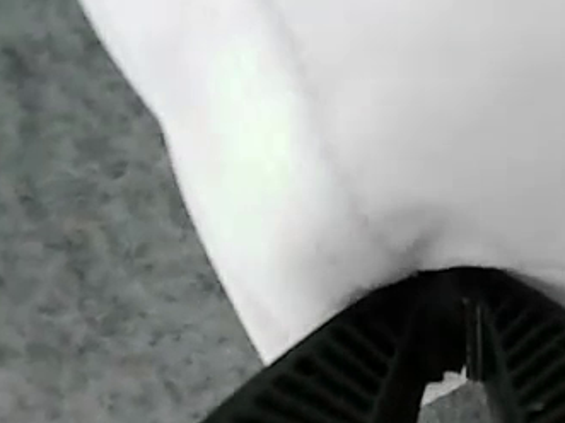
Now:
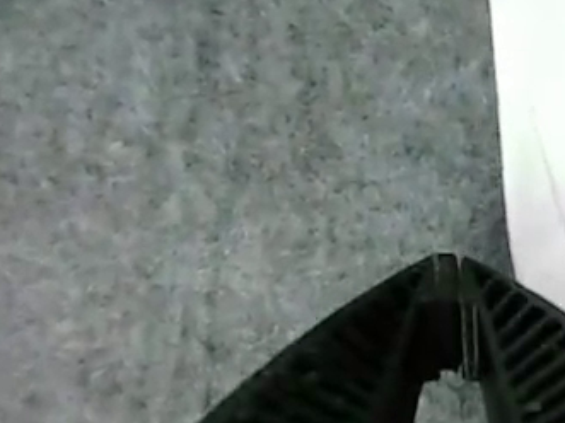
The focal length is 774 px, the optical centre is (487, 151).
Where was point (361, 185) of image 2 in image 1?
[175, 332]
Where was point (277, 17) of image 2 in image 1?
[3, 192]
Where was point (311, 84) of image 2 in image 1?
[75, 250]
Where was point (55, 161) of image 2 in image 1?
out of view
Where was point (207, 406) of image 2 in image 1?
out of view
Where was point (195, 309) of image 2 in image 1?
out of view
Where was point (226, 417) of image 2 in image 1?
on the gripper
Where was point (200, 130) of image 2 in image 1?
out of view
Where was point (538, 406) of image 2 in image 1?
on the gripper
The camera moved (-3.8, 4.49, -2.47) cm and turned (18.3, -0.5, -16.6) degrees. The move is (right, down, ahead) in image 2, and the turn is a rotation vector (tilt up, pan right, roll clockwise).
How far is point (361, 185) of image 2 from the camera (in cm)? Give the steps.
Same point in image 1: (175, 332)
Lens distortion: small
Corrected for the turn = (175, 332) rotated by (-18.3, 0.5, 16.6) degrees = (66, 504)
Parallax in y = 504 - 185 = 319 px
Pixels from centre = 504 - 151 = 353 px
Depth = (focal length * move down - pixels from centre * move ahead) / parallax = (774 * 4.49 - 353 * (-2.47)) / 319 = (3475.26 - (-871.91)) / 319 = 4347.17 / 319 = 13.6 cm
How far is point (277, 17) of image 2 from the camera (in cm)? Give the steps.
Same point in image 1: (3, 192)
Lens distortion: small
Corrected for the turn = (3, 192) rotated by (-18.3, 0.5, 16.6) degrees = (-34, 298)
Parallax in x = -34 - 277 = -311 px
Pixels from centre = -34 - 487 = -521 px
Depth = (focal length * move right - pixels from centre * move ahead) / parallax = (774 * (-3.8) - (-521) * (-2.47)) / (-311) = (-2941.2 - 1286.87) / (-311) = -4228.07 / (-311) = 13.6 cm
